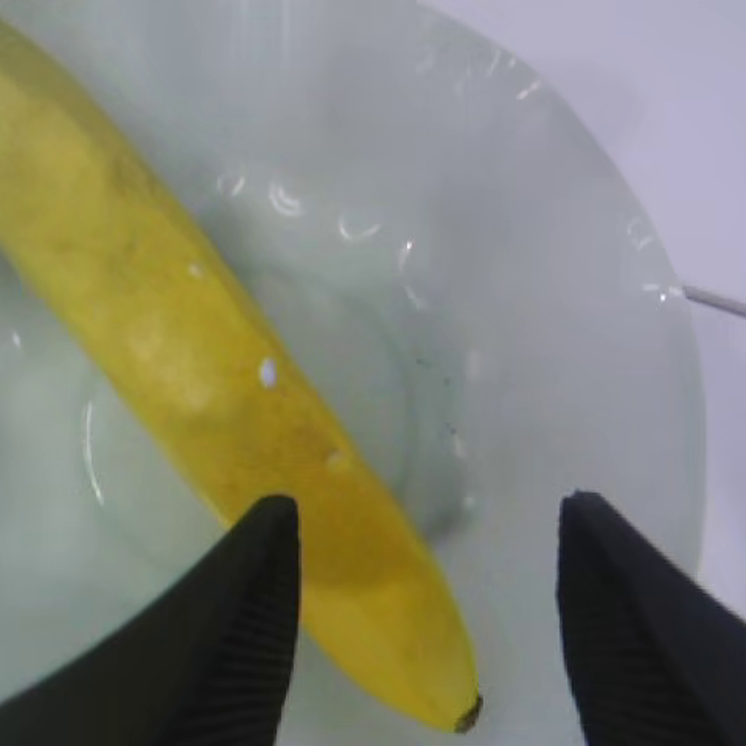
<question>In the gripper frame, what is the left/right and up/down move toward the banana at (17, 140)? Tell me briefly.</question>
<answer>Jog 3.0 inches left and 2.2 inches up.</answer>
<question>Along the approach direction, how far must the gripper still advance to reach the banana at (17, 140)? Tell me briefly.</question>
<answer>Looks like 1.8 inches.</answer>
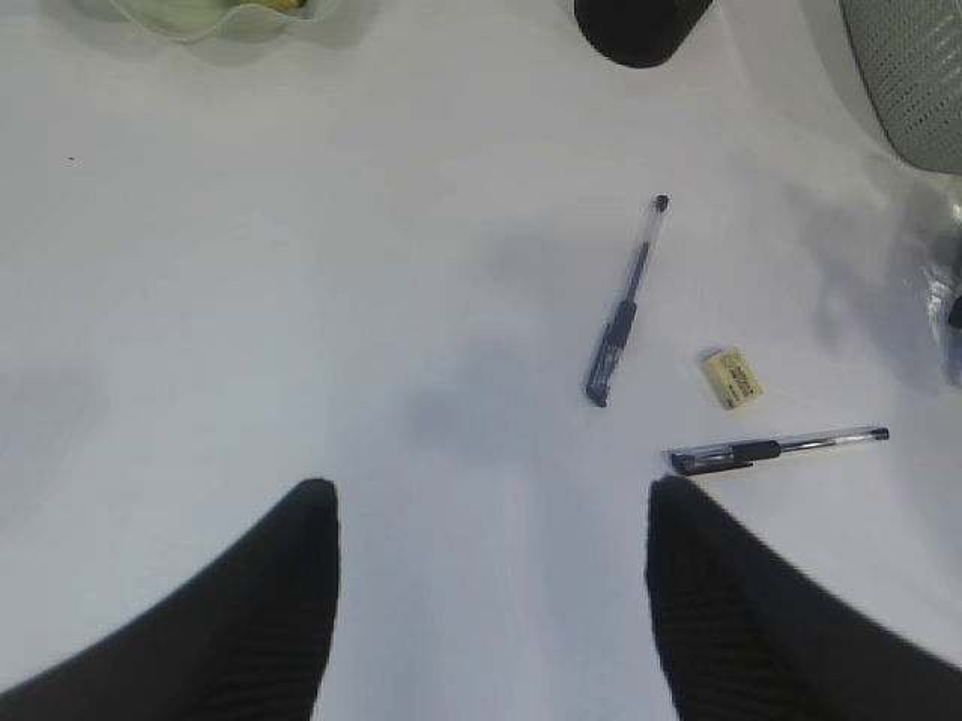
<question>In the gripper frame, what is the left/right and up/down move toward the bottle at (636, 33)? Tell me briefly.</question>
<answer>Jog 3.7 inches right and 3.2 inches up.</answer>
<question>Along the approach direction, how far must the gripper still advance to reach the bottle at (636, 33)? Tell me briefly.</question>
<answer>Looks like 16.5 inches.</answer>
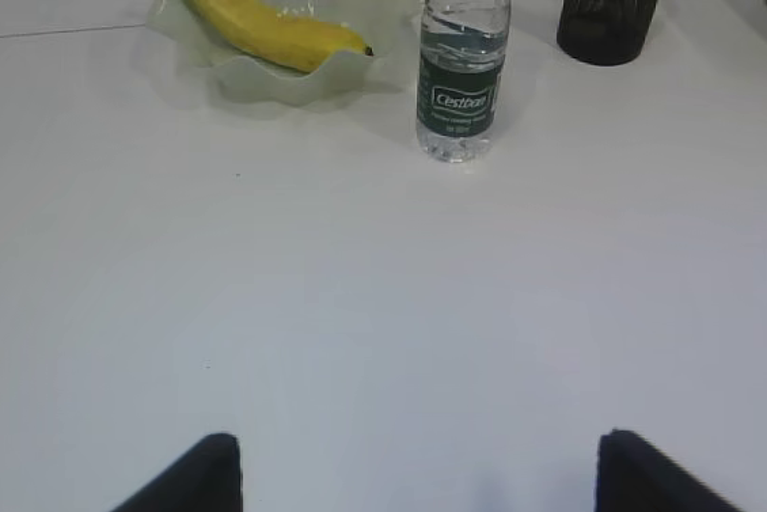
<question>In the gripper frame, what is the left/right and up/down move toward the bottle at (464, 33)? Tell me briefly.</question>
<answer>Jog 1.3 inches right and 3.1 inches up.</answer>
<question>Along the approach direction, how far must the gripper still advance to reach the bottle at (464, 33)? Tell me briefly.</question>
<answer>Looks like 14.5 inches.</answer>
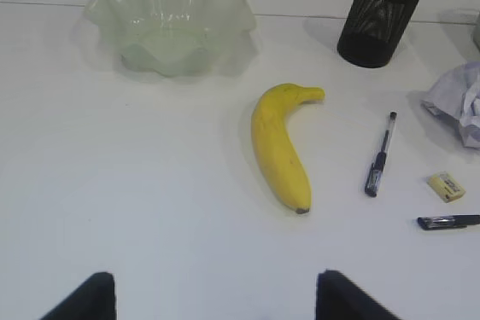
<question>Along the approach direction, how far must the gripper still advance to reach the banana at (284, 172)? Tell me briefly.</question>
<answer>Looks like 11.8 inches.</answer>
